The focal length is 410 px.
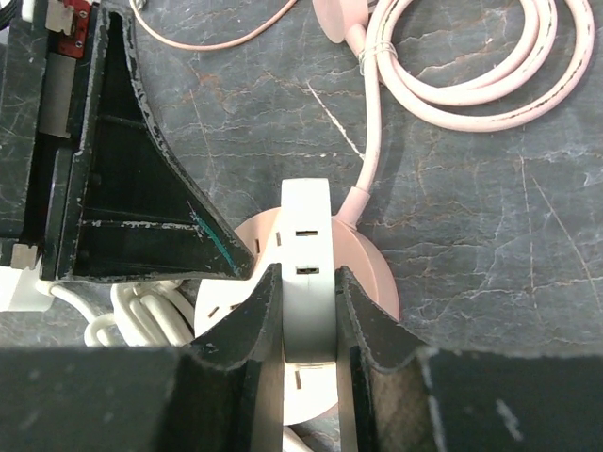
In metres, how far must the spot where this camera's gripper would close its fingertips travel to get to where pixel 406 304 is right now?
0.072

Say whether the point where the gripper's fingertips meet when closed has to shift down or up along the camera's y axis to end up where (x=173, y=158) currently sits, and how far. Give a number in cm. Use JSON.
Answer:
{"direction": "up", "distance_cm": 4.3}

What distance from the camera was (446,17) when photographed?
21.6 centimetres

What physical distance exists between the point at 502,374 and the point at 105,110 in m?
0.148

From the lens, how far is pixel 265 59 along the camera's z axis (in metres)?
0.262

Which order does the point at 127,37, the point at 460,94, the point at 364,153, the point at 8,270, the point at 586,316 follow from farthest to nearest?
the point at 8,270, the point at 364,153, the point at 460,94, the point at 586,316, the point at 127,37

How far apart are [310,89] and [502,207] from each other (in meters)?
0.128

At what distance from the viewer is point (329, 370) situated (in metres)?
0.167

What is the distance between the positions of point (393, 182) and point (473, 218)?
44 millimetres

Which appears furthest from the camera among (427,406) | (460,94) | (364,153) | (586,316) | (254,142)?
(254,142)

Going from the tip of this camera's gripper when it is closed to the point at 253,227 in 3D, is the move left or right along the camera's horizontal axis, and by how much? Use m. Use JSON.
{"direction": "left", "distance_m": 0.027}

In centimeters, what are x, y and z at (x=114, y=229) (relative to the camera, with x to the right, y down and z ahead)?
(-7.1, 0.1, 15.8)

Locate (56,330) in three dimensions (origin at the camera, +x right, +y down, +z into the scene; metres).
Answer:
(-0.177, 0.075, 0.298)

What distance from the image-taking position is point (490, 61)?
202 millimetres

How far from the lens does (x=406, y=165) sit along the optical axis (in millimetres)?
211

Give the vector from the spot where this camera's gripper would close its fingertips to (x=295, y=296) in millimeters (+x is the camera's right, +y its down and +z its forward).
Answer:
(-6, 4, -28)

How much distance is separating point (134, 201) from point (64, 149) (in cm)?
3.1

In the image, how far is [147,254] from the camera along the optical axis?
0.168 m

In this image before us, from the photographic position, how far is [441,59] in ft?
0.697

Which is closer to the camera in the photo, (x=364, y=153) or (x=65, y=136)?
(x=65, y=136)

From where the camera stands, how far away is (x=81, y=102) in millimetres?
142

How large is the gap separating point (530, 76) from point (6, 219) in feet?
0.722

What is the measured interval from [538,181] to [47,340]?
13.08 inches

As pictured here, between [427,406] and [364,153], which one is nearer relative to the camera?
[427,406]

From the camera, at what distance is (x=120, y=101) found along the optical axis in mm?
143

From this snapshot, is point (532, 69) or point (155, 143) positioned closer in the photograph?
point (155, 143)

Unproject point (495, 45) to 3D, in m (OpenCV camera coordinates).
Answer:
(0.098, -0.092, 0.202)
